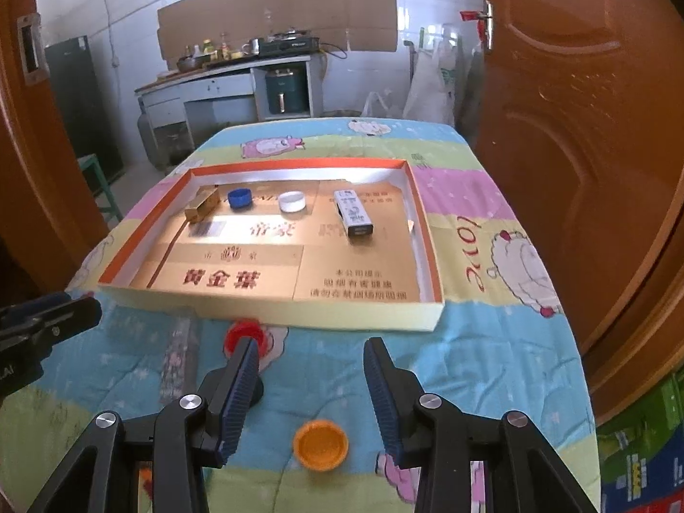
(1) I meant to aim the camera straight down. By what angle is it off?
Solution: Approximately 48°.
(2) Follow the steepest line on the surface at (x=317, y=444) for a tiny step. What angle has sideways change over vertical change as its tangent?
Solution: Approximately 81°.
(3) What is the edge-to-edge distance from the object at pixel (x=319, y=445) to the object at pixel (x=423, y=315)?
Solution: Approximately 2.7 in.
